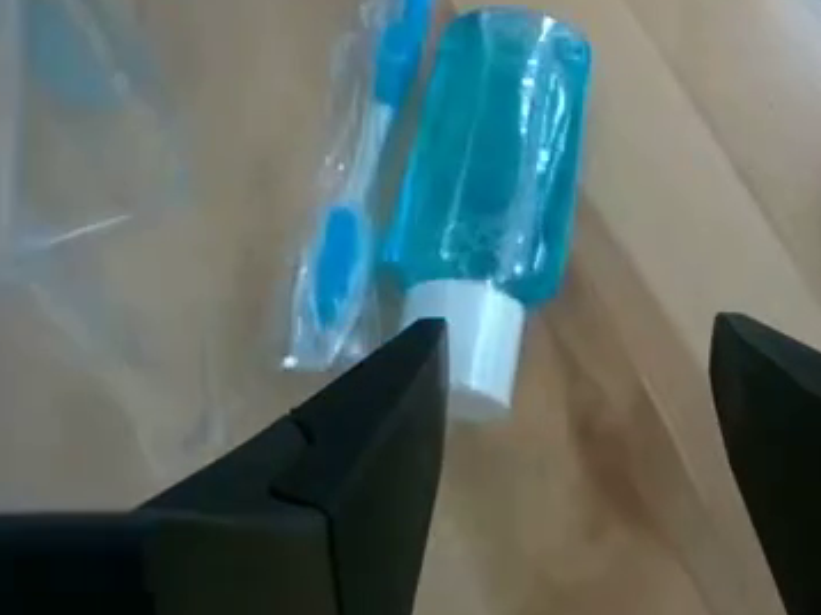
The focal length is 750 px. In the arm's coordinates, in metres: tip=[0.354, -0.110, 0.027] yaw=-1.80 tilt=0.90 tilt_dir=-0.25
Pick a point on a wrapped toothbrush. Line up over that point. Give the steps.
Wrapped toothbrush: pixel (368, 120)
Spot straight below the gripper: (572, 433)
Error right in the picture ≈ -0.046 m
Error up in the picture ≈ 0.068 m
Picture right, in the arm's axes = (cos(yaw), sin(yaw)) = (cos(-1.80), sin(-1.80)) = (-0.227, -0.974)
Picture up, in the arm's axes = (-sin(yaw), cos(yaw)) = (0.974, -0.227)
Move = error right · picture right + error up · picture up = -0.046 · (-0.227, -0.974) + 0.068 · (0.974, -0.227) = (0.077, 0.029) m
Goal = tip + move = (0.354, -0.110) + (0.077, 0.029) = (0.431, -0.081) m
Length of the move = √(0.077² + 0.029²) = 0.082 m
Lined up already (within 0.02 m)? 0.082 ≥ 0.02, so no
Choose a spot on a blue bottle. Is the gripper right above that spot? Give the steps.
Blue bottle: pixel (480, 187)
Spot straight below the gripper: (572, 433)
Error right in the picture ≈ -0.019 m
Error up in the picture ≈ 0.043 m
Picture right, in the arm's axes = (cos(yaw), sin(yaw)) = (cos(-1.80), sin(-1.80)) = (-0.227, -0.974)
Picture up, in the arm's axes = (-sin(yaw), cos(yaw)) = (0.974, -0.227)
Move = error right · picture right + error up · picture up = -0.019 · (-0.227, -0.974) + 0.043 · (0.974, -0.227) = (0.046, 0.009) m
Goal = tip + move = (0.354, -0.110) + (0.046, 0.009) = (0.400, -0.101) m
Length of the move = √(0.046² + 0.009²) = 0.047 m
Lined up (within 0.02 m)? 0.047 ≥ 0.02, so no
